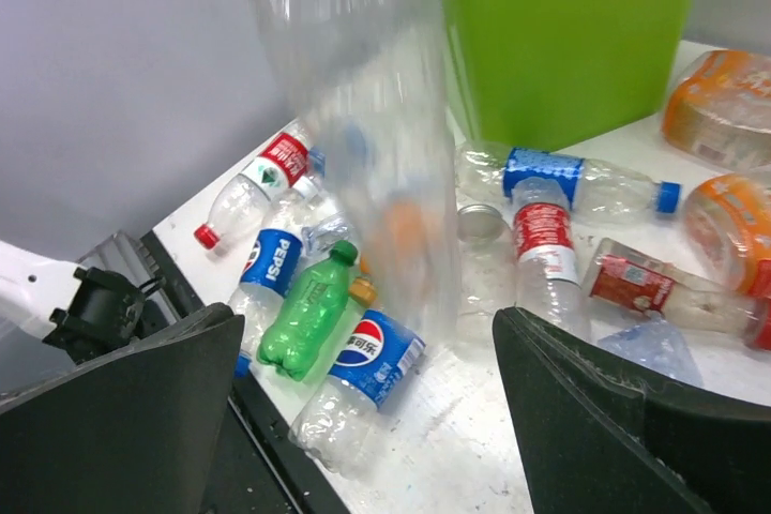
To avoid the bottle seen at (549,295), the gripper should sidestep left.
On the horizontal axis of the image, the gripper is positioned relative to the red-and-white label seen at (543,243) on the left.
